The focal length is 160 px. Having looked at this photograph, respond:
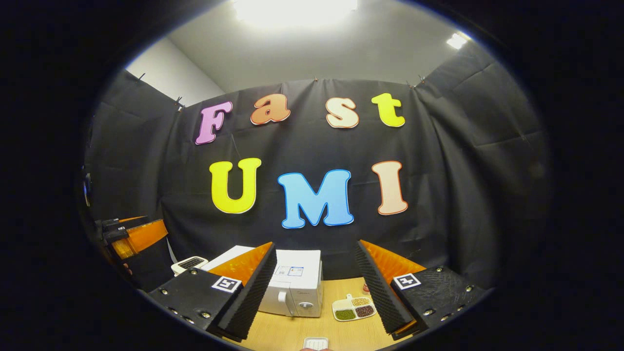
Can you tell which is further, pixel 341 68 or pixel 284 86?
pixel 341 68

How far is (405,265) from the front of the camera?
3.28 inches

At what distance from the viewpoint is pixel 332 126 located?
0.74 meters

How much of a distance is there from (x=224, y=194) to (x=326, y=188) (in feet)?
1.72

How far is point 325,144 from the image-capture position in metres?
0.73

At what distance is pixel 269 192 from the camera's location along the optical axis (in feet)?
2.33

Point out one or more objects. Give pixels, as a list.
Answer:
- divided food plate [354, 307]

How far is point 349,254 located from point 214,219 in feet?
2.38

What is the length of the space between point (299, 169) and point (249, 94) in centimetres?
65.3

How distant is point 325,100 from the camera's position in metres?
0.77

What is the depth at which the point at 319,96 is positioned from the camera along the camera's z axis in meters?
0.77

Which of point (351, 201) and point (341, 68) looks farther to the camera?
point (341, 68)

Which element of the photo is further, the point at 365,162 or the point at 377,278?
the point at 365,162

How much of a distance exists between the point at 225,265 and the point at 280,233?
0.64m

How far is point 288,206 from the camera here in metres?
0.70

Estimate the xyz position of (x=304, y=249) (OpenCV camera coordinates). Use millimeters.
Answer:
(-41, 382, 675)

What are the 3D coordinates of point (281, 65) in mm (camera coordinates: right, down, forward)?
(-360, -1431, 1255)

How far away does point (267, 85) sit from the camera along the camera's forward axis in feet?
2.59
